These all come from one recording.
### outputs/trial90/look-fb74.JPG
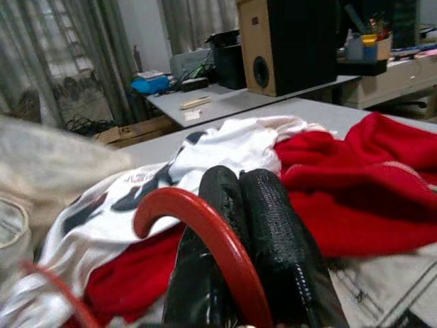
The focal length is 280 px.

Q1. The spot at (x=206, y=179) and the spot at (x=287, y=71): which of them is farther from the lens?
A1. the spot at (x=287, y=71)

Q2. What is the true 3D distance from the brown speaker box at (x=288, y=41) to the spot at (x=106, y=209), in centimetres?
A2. 80.7 centimeters

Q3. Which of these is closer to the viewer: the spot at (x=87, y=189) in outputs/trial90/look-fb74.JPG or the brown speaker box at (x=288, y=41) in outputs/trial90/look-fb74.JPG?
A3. the spot at (x=87, y=189) in outputs/trial90/look-fb74.JPG

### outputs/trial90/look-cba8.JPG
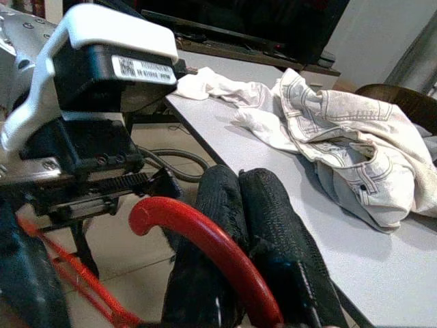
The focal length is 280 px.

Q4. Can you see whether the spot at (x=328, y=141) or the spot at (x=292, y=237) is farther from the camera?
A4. the spot at (x=328, y=141)

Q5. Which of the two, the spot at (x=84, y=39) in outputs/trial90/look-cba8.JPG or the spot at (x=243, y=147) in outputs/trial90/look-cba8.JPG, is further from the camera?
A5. the spot at (x=243, y=147) in outputs/trial90/look-cba8.JPG

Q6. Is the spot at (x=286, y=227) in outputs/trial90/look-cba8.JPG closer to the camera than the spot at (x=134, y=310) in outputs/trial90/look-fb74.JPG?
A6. yes

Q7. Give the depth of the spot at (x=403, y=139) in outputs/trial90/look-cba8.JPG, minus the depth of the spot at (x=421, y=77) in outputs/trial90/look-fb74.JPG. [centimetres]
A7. -57.6 centimeters

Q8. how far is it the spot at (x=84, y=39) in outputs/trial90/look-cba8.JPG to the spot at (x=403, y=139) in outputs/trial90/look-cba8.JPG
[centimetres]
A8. 56.7 centimeters

